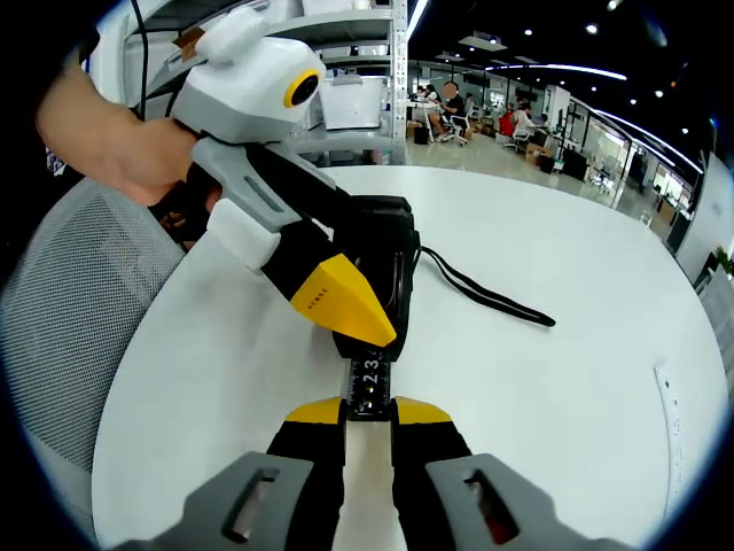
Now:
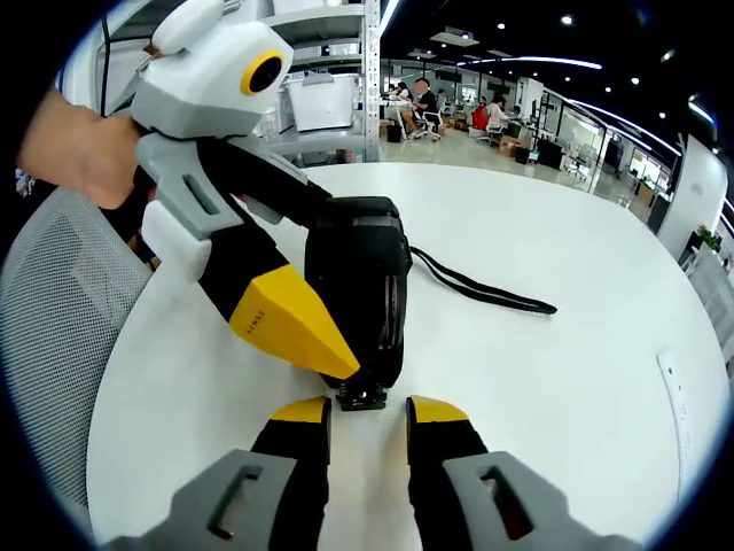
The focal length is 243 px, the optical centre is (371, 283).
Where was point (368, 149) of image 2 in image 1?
[395, 151]
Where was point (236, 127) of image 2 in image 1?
[278, 135]
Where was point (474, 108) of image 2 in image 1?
[501, 114]
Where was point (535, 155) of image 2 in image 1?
[560, 165]
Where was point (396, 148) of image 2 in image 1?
[422, 150]
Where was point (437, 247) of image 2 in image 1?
[449, 247]
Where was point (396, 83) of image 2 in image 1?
[424, 85]
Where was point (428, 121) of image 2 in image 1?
[455, 124]
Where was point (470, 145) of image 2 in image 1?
[497, 151]
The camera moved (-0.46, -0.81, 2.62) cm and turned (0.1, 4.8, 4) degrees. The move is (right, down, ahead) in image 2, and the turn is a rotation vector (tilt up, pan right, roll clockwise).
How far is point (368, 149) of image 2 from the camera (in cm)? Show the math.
Same point in image 1: (395, 151)
Lens distortion: too large to triangulate
Estimated depth ≈ 78.3 cm
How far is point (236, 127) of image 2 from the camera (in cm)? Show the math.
Same point in image 1: (278, 135)
Lens distortion: too large to triangulate
Estimated depth ≈ 10.1 cm
